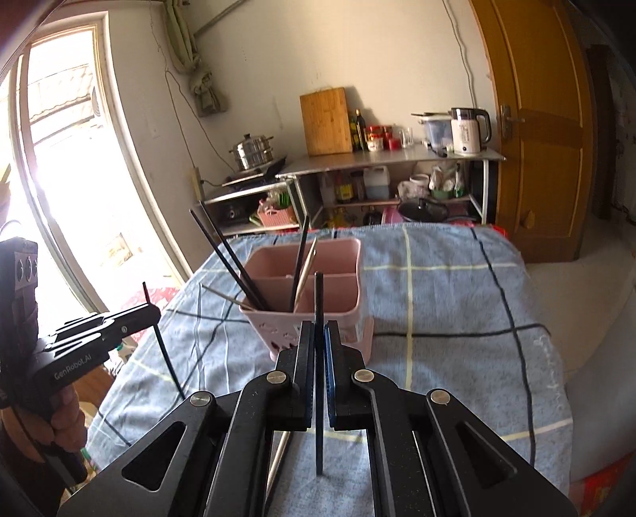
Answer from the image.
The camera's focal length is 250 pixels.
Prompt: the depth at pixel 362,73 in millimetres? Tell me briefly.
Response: The distance between the lens and pixel 362,73 is 1146 millimetres.

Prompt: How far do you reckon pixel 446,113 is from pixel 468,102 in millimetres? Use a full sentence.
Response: The direct distance between pixel 446,113 and pixel 468,102 works out to 294 millimetres.

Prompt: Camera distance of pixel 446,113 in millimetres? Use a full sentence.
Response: Relative to the camera, pixel 446,113 sits at a depth of 999 millimetres.

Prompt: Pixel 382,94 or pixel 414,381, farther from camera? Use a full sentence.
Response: Seen from the camera, of pixel 382,94 and pixel 414,381 the further one is pixel 382,94.

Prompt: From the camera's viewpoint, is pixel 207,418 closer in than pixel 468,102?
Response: yes

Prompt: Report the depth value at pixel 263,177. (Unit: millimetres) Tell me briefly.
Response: Judging by eye, pixel 263,177 is 1336 millimetres from the camera.

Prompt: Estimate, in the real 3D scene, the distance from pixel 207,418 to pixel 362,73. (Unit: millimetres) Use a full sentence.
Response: The segment joining pixel 207,418 and pixel 362,73 has a length of 1682 millimetres.

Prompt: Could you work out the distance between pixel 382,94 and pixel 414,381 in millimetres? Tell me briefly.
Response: Going straight from pixel 382,94 to pixel 414,381 covers 1558 millimetres.

